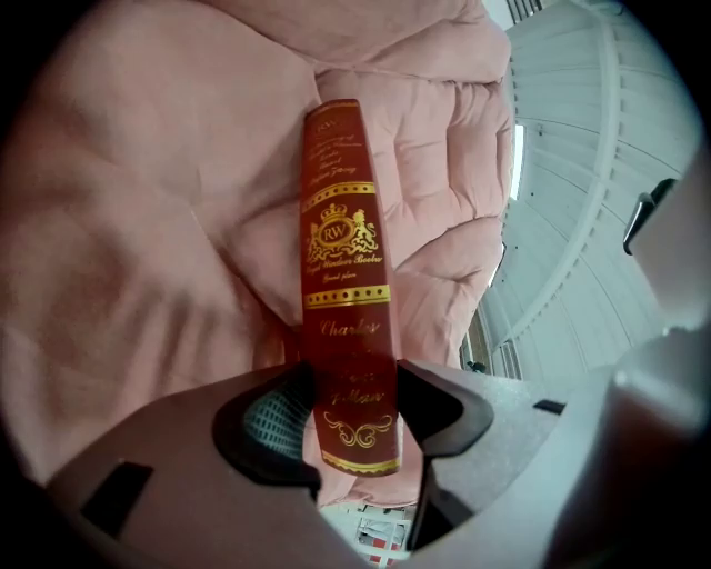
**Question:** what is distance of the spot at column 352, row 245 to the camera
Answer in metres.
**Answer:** 0.085 m.

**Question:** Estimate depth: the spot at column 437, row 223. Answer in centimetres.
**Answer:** 35.2 cm.

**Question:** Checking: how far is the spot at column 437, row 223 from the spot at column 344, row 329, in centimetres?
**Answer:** 36.9 cm.

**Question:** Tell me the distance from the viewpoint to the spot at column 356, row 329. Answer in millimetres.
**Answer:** 81 mm.

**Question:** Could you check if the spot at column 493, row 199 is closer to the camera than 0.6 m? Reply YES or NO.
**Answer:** YES.

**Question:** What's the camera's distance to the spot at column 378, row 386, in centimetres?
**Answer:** 7.7 cm.

